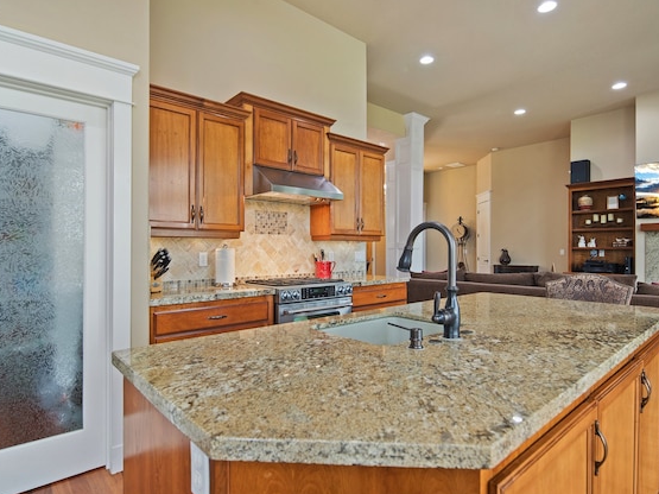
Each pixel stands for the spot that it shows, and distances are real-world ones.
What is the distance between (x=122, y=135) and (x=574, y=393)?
239 cm

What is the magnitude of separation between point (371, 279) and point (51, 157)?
267cm

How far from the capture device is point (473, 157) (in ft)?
30.5

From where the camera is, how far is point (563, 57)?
14.9ft

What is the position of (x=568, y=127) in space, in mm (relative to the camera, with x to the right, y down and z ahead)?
(4250, -2126, 7136)

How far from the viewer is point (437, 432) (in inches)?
25.6

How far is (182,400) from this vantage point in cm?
78

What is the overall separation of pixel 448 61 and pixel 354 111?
1.31m

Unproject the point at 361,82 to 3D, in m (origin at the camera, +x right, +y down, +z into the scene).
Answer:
(0.35, -1.83, 4.43)

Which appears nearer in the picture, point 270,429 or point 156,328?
point 270,429

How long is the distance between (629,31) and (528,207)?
4.54m

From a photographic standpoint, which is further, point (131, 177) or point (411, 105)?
point (411, 105)

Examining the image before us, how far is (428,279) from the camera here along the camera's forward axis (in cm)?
492

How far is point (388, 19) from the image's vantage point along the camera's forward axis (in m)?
3.87

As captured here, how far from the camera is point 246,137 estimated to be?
315 cm

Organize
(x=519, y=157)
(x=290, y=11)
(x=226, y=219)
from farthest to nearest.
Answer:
(x=519, y=157), (x=290, y=11), (x=226, y=219)

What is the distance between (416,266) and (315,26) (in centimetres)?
362

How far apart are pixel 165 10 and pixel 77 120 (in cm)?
136

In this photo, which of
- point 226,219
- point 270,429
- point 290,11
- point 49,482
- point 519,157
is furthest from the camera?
point 519,157

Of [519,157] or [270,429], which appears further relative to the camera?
[519,157]

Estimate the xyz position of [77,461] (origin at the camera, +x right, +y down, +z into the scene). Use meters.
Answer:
(-1.38, 1.18, 2.16)

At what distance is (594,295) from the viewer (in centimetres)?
269

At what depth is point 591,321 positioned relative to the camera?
1.64 meters
